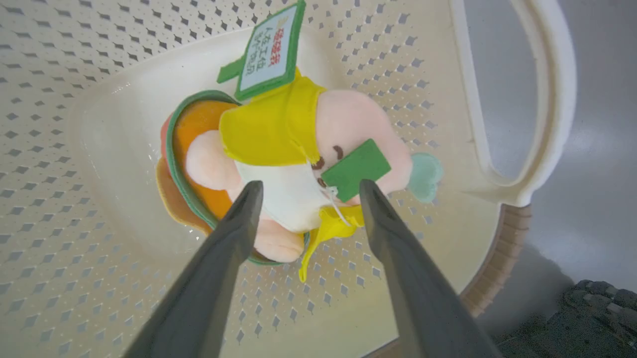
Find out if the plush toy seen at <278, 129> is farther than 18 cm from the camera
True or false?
False.
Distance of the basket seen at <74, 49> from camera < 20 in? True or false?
True.
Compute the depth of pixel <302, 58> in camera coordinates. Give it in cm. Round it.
Somewhere near 23 cm.
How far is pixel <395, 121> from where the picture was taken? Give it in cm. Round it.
18 cm, roughly.
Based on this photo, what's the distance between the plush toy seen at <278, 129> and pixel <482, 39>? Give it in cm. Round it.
Looks like 28 cm.
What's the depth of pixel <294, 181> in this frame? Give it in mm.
125 mm.
